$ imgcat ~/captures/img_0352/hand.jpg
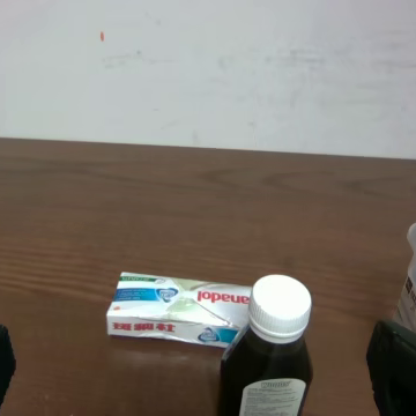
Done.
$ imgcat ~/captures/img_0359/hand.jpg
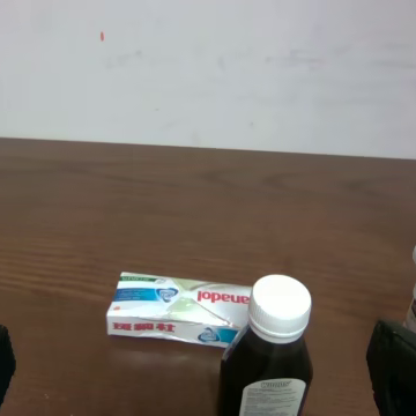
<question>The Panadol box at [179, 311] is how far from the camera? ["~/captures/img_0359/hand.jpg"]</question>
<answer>Looks like 28.1 cm.</answer>
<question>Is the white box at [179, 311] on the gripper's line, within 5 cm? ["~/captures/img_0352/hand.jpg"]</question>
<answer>No</answer>
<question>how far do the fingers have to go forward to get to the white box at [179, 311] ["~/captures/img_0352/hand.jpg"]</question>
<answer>Around 14.8 cm forward.</answer>
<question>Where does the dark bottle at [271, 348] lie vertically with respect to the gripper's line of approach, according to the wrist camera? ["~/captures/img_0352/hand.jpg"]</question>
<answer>Jog 7.3 cm down.</answer>
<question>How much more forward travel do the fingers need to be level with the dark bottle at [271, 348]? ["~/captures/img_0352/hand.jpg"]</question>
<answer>6.7 cm or so.</answer>
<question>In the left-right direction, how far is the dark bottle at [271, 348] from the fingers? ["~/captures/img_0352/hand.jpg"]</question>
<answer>Best guess: 4.5 cm to the right.</answer>
